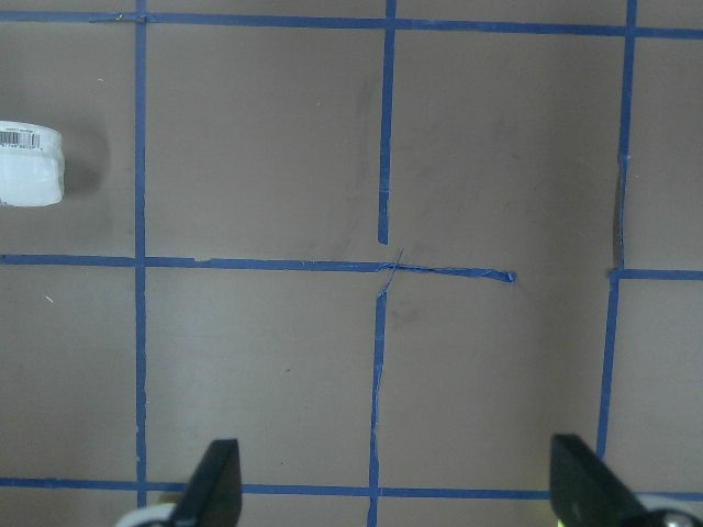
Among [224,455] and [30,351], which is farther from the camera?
[30,351]

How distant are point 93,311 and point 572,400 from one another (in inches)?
19.51

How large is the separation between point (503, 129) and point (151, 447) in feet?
1.576

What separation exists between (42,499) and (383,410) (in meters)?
0.368

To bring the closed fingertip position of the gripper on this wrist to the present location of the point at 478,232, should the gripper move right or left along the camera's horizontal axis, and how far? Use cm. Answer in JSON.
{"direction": "right", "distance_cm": 11.3}

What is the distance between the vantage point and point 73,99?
0.495m

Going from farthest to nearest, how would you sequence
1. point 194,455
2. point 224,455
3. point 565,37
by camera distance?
point 194,455 → point 565,37 → point 224,455

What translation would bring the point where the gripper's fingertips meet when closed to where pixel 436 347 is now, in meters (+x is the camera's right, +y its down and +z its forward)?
(0.073, 0.026, 0.358)

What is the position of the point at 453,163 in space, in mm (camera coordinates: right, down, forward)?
(99, -101, 503)

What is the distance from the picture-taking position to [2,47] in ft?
1.609

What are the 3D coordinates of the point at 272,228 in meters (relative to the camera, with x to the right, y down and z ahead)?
(-0.079, -0.036, 0.507)

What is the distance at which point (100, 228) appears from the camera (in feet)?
1.658

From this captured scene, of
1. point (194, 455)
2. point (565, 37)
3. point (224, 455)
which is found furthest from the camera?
point (194, 455)

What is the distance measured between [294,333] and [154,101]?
0.266 m

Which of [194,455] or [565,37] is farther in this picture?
[194,455]

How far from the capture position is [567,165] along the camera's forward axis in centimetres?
50.4

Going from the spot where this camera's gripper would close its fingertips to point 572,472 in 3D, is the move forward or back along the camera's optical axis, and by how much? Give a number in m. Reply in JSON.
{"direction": "back", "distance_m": 0.030}

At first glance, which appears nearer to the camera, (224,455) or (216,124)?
(224,455)

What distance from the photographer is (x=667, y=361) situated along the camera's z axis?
52.1cm

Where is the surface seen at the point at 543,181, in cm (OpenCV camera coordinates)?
(18.8, -8.3, 50.5)

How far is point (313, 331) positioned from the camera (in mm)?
516

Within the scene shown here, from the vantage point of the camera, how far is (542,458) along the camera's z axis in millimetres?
529

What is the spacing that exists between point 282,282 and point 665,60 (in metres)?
0.434

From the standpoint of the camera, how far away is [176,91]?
495 mm

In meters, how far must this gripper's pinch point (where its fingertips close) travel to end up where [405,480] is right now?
0.407

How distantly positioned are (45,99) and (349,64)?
0.979 feet

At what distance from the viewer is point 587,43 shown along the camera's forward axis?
49.4 centimetres
